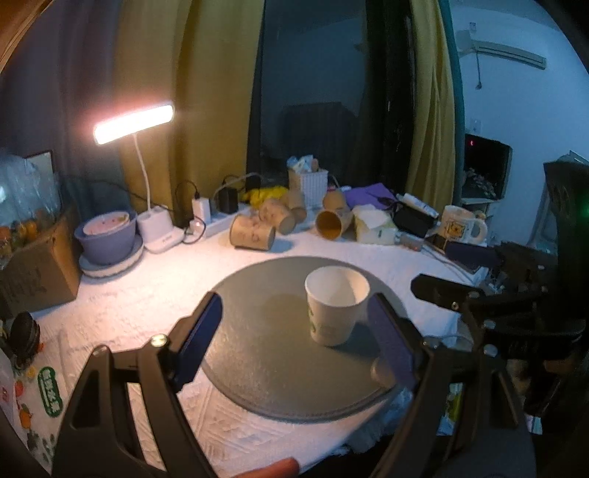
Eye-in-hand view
Q1. Checking: how far is the white paper cup at (x=338, y=292) from my camera right now? Give it in mm.
A1. 281 millimeters

Q2. Do you know how wide the brown paper cup at (x=250, y=233) is? Give it in mm.
A2. 63 millimeters

Q3. length the brown paper cup at (x=250, y=233) please
Give it in mm.
A3. 94 millimeters

